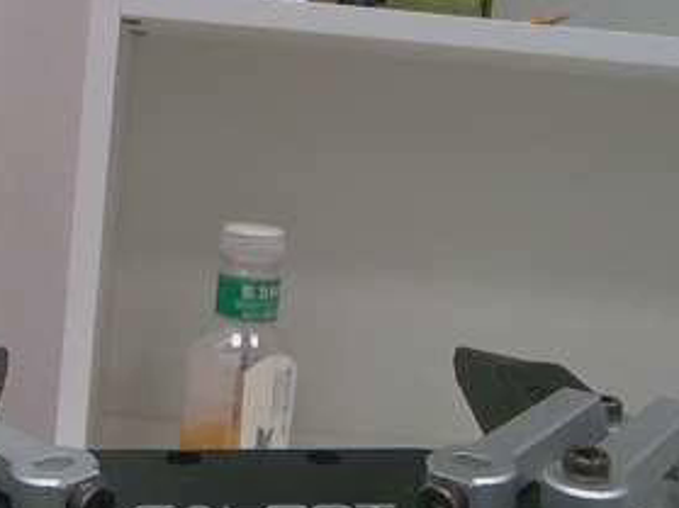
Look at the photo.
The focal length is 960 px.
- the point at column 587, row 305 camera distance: 88 cm.
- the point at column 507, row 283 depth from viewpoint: 87 cm.
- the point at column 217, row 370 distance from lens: 61 cm.
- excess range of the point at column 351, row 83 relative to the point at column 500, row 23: 23 cm.
